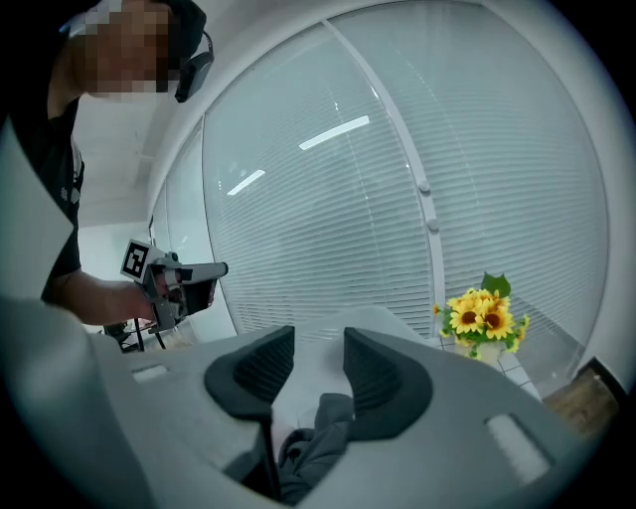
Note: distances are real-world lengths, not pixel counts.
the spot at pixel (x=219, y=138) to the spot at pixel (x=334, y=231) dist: 38.4 inches.
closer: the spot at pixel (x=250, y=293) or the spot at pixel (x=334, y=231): The spot at pixel (x=334, y=231).
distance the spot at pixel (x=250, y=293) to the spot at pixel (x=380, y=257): 26.1 inches.
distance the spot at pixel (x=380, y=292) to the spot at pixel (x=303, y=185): 18.9 inches.
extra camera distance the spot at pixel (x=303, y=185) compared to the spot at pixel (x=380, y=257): 2.8 inches.
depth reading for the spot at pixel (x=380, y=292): 19.0 inches.
